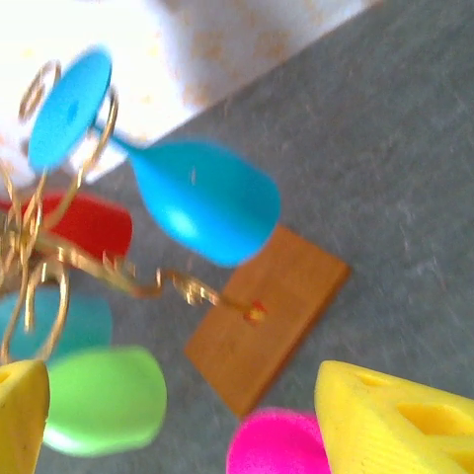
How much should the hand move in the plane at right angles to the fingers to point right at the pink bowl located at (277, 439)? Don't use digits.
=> Right: seven centimetres, then down: seventeen centimetres
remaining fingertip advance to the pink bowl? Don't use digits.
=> Eleven centimetres
